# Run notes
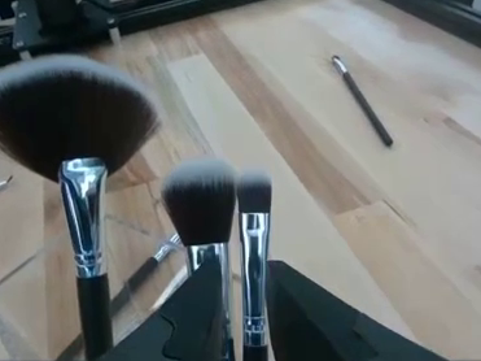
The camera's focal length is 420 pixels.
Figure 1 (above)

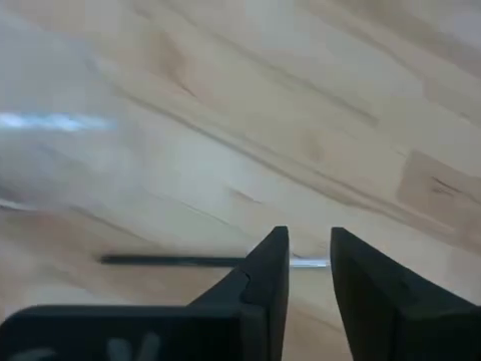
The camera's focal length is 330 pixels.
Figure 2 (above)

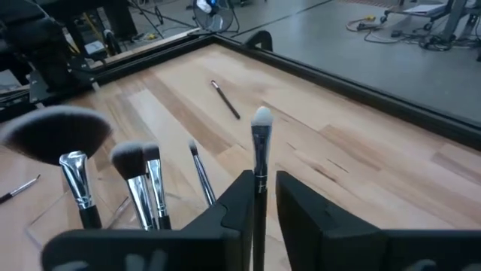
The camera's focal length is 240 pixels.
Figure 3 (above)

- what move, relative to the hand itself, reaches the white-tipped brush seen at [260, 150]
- left by 0.3 cm, up by 1.5 cm, back by 0.3 cm
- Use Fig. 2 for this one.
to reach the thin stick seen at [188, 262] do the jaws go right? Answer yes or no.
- no
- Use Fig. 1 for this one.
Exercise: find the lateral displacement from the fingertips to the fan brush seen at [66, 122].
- left by 6.0 cm
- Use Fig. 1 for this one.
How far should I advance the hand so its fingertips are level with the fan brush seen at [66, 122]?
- about 5.5 cm
